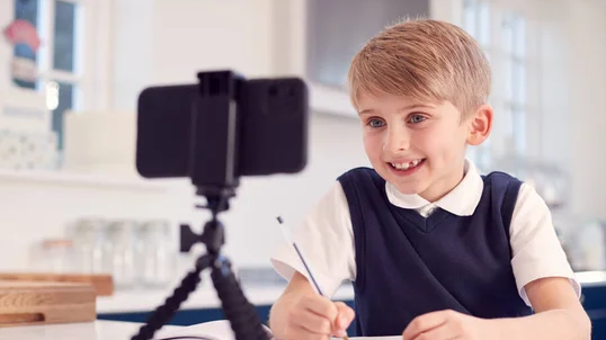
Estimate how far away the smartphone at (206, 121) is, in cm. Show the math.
Edge pixels: (137, 128), (307, 128)
Physical size across the line of sight ≈ 12.3 cm
Size in the image = 307 − 137 = 170 px
Focal length ≈ 860 px
Depth = focal length × physical size / size in the image = 860 × 12.3 / 170 = 62.2 cm
